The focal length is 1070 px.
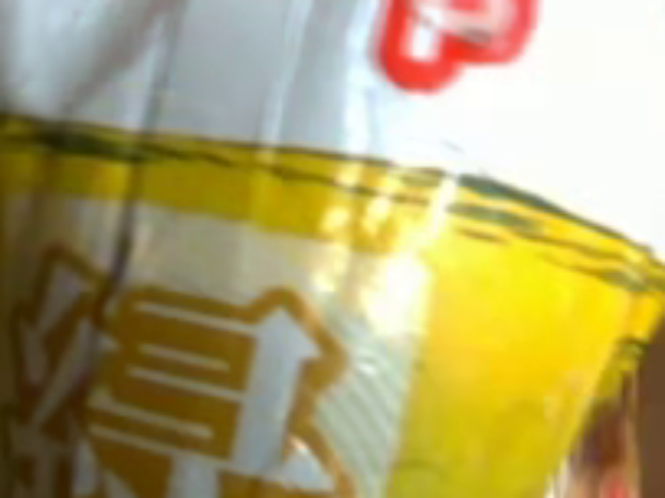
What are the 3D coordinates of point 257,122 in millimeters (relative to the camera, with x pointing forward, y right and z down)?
(57, -4, -7)

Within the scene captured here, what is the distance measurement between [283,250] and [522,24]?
1.8cm

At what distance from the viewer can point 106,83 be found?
0.06m

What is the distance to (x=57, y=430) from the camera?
59mm

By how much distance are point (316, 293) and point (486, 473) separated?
14mm

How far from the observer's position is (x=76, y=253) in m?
0.06

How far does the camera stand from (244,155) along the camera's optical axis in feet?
0.19

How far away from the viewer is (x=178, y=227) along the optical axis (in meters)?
0.06

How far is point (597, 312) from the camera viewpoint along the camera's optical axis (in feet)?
0.21

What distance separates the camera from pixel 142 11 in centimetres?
6.1

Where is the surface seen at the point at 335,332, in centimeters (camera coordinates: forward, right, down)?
(5.6, 0.0, 0.4)

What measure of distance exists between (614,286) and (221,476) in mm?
25

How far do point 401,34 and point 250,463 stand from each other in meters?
0.02

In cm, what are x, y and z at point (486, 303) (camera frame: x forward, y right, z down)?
(5.9, 0.8, 0.3)

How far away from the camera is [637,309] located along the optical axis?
65mm

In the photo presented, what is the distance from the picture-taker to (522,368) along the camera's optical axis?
0.06 m

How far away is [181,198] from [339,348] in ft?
0.04

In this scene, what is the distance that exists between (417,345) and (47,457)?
0.071ft
